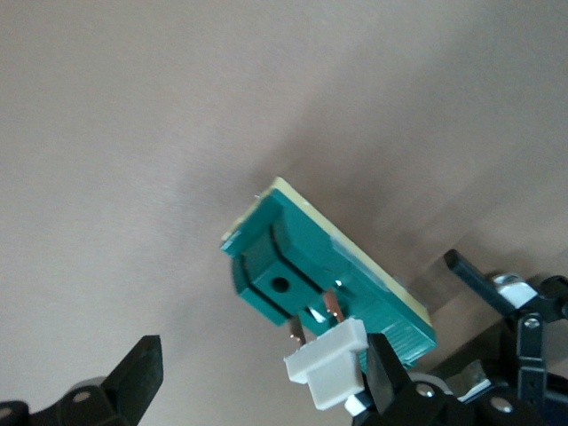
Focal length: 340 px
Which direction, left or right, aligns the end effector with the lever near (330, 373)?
right
